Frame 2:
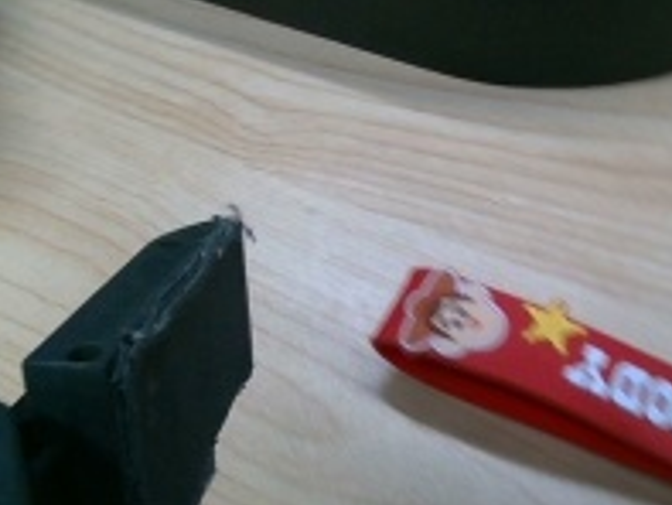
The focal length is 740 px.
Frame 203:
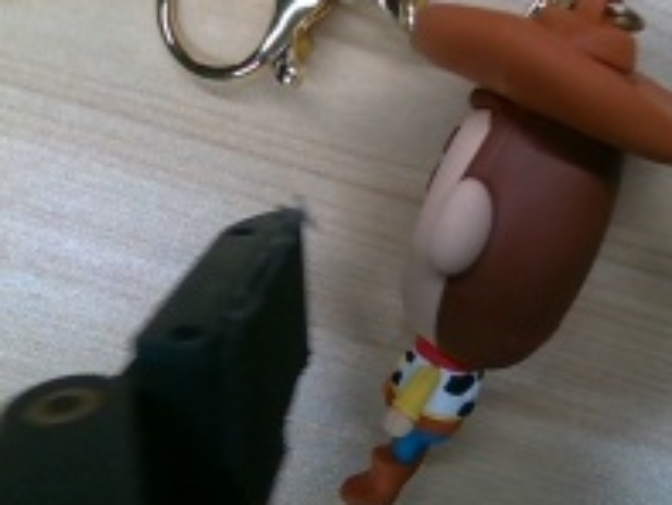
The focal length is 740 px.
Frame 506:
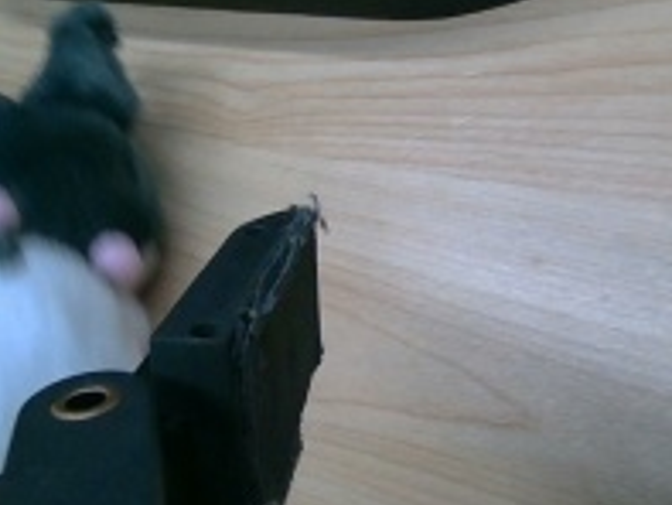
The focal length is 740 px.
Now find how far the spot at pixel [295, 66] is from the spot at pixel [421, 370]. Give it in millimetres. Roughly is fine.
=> Around 104mm.
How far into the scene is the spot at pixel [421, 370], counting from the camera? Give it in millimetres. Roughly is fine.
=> Around 144mm.
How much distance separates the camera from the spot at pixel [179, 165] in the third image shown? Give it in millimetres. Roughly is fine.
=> Around 209mm.
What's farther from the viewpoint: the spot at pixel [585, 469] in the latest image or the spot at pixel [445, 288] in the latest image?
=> The spot at pixel [445, 288] in the latest image.
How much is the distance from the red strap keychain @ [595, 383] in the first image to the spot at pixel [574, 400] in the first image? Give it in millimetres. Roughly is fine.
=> Around 5mm.
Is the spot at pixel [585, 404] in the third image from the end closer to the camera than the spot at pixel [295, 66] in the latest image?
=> Yes.
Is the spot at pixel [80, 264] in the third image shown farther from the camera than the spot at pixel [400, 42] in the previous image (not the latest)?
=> Yes.
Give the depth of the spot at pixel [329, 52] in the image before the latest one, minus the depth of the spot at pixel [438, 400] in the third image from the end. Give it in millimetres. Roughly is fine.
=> -22mm.
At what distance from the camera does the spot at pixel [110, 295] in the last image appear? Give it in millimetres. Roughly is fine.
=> Around 160mm.
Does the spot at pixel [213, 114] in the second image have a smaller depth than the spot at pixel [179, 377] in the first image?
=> No.
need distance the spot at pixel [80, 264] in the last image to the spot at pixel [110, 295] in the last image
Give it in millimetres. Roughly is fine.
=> Around 9mm.
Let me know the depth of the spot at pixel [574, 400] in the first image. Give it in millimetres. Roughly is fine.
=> Around 115mm.
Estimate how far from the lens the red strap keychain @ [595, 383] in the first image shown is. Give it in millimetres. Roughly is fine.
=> Around 117mm.
